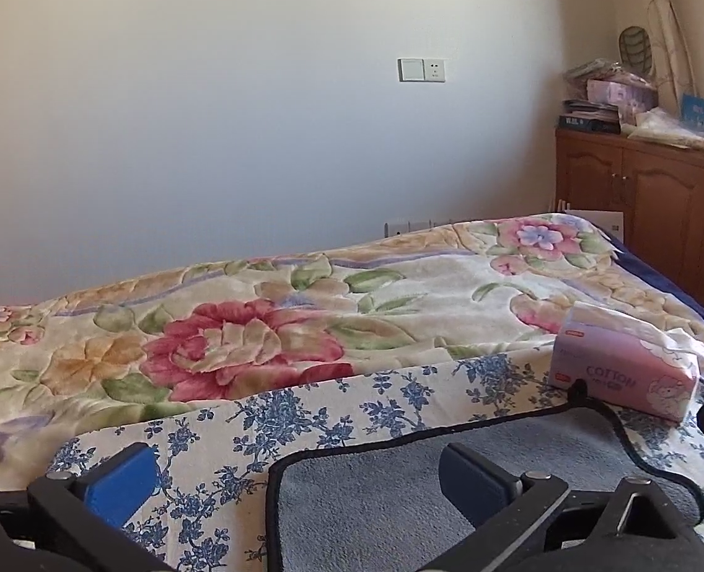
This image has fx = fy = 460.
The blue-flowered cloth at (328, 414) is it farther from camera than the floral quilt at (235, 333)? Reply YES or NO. NO.
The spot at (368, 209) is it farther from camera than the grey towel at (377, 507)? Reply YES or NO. YES.
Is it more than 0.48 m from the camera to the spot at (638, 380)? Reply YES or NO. NO.
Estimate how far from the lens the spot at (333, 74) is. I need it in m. 1.434
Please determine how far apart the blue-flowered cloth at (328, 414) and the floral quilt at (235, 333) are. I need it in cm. 25.0
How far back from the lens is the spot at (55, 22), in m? 1.114
